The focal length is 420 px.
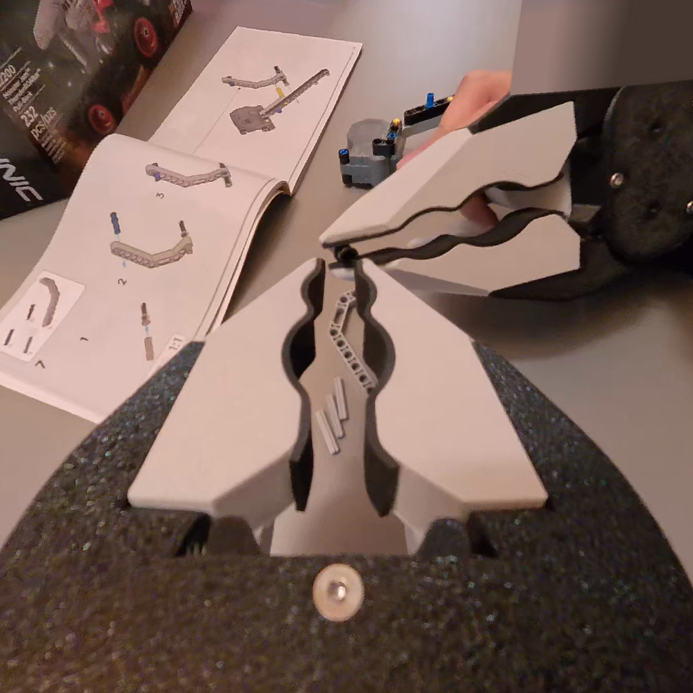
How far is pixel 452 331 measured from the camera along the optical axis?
0.10 meters

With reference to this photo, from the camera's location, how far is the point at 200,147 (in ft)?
1.00

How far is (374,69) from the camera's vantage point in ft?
1.15

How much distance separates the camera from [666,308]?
0.25m

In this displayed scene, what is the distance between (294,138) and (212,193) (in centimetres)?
10.0

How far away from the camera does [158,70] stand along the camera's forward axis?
35.1cm

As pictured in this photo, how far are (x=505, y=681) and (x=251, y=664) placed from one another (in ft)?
0.09

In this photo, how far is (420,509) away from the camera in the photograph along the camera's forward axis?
0.239ft

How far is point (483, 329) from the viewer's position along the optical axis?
248 millimetres

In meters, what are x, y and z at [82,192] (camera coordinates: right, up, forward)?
(-0.173, 0.103, 0.261)

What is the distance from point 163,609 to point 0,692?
1.7 centimetres

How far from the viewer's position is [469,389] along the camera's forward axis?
85 mm

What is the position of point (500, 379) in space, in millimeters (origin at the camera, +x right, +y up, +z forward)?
(32, -6, 88)

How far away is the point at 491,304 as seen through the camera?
0.835ft

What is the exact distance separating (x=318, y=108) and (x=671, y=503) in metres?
0.35

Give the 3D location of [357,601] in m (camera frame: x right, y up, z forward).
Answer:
(0.001, -0.031, 0.054)

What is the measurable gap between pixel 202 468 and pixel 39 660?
2.8cm
